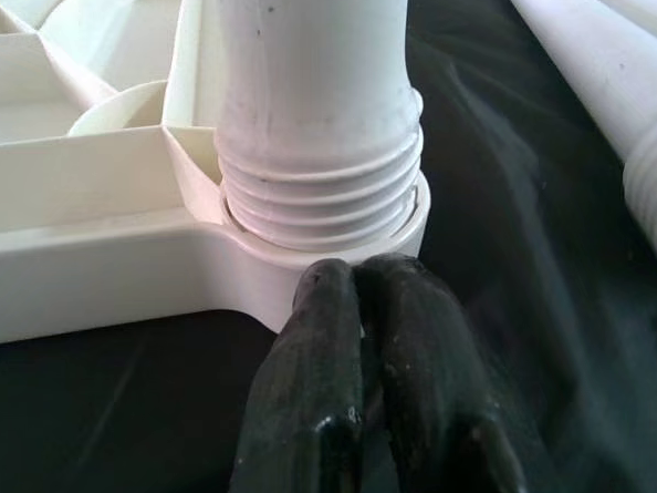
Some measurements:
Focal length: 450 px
Q: Say the depth of the corner socket @ (x=409, y=226).
A: around 0.101 meters
Q: Let me know the depth of the point at (x=142, y=352).
A: around 0.120 meters
Q: Please determine whether the point at (x=269, y=116) is closer to the camera than the point at (x=639, y=288).
A: yes
